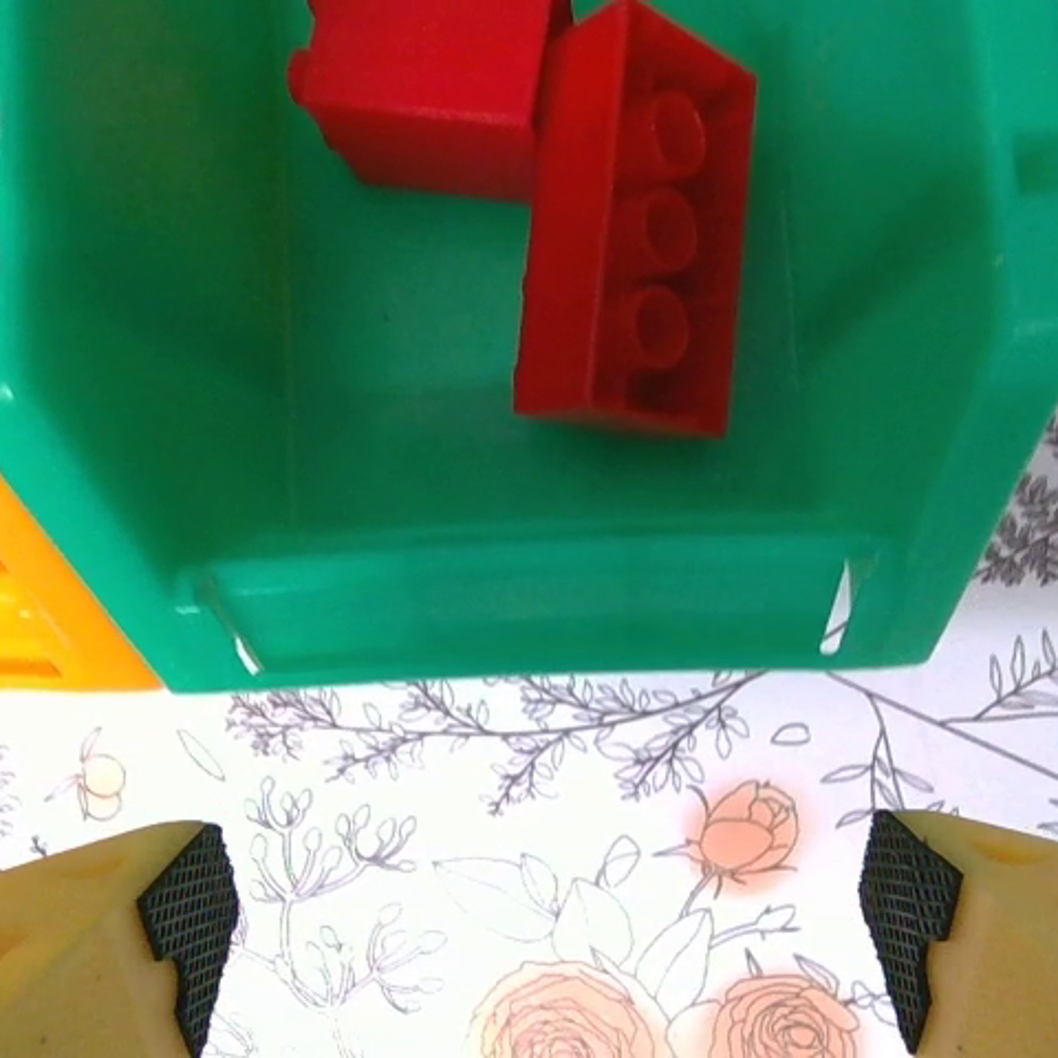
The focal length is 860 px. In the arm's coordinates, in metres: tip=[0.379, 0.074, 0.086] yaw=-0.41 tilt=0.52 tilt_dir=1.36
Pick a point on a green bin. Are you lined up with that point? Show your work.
Green bin: pixel (115, 331)
Spot straight below the gripper: (588, 740)
Gap right in the image ≈ -0.057 m
Gap up in the image ≈ 0.064 m
Image right, in the arm's axes = (cos(yaw), sin(yaw)) = (cos(-0.41), sin(-0.41)) = (0.917, -0.399)
Image up, in the arm's axes = (-sin(yaw), cos(yaw)) = (0.399, 0.917)
Move = gap right × image right + gap up × image up = -0.057 × (0.917, -0.399) + 0.064 × (0.399, 0.917) = (-0.027, 0.081) m
Goal = tip + move = (0.379, 0.074) + (-0.027, 0.081) = (0.352, 0.155) m
Length of the move = √((-0.027)² + 0.081²) = 0.085 m
Lined up (within 0.02 m)? 0.085 ≥ 0.02, so no
